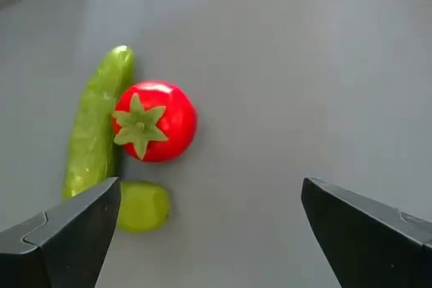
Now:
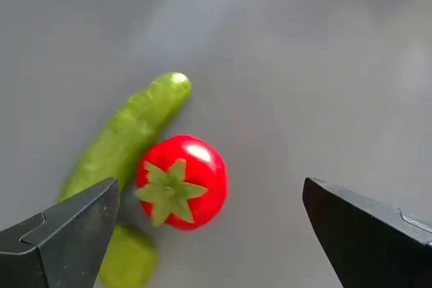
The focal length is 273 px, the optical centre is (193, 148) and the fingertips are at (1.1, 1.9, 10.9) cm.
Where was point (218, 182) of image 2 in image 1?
[175, 99]
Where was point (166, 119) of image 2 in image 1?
[123, 84]
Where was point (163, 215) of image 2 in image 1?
[143, 148]
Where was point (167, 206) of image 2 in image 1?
[144, 139]
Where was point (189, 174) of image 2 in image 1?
[146, 103]
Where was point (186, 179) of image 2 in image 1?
[146, 108]
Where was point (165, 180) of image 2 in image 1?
[131, 119]
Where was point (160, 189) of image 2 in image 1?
[133, 128]
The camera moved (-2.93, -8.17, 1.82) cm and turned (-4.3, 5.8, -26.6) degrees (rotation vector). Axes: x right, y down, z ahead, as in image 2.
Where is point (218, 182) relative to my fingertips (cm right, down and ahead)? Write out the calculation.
Same point in image 1: (175, 99)
Lens distortion: small
Corrected for the turn = (175, 99) rotated by (4.3, -5.8, 26.6) degrees = (177, 68)
Disparity in y = 68 - 182 = -114 px
Pixels from centre = 68 - 148 = -80 px
Depth = (focal length · move down - pixels from centre · move ahead) / disparity = (273 · (-8.17) - (-80) · 1.82) / (-114) = (-2230.41 - (-145.6)) / (-114) = -2084.81 / (-114) = 18.3 cm
Right of the camera = (x - centre x) · depth / focal length = (218 - 193) · 18.3 / 273 = 1.7 cm
Down from the camera = (y - centre y) · depth / focal length = (182 - 148) · 18.3 / 273 = 2.3 cm
Offset = (right, down, depth) - fingertips = (1.7, 2.3, 18.3) - (1.1, 1.9, 10.9) = (0.6, 0.4, 7.4) cm
Between the fingers? no
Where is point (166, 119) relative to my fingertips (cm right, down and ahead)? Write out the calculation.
Same point in image 1: (123, 84)
Lens distortion: small
Corrected for the turn = (123, 84) rotated by (4.3, -5.8, 26.6) degrees = (135, 28)
Disparity in y = 28 - 119 = -91 px
Pixels from centre = 28 - 148 = -120 px
Depth = (focal length · move down - pixels from centre · move ahead) / disparity = (273 · (-8.17) - (-120) · 1.82) / (-91) = (-2230.41 - (-218.4)) / (-91) = -2012.01 / (-91) = 22.1 cm
Right of the camera = (x - centre x) · depth / focal length = (166 - 193) · 22.1 / 273 = -2.2 cm
Down from the camera = (y - centre y) · depth / focal length = (119 - 148) · 22.1 / 273 = -2.3 cm
Offset = (right, down, depth) - fingertips = (-2.2, -2.3, 22.1) - (1.1, 1.9, 10.9) = (-3.3, -4.2, 11.2) cm
Between the fingers? no
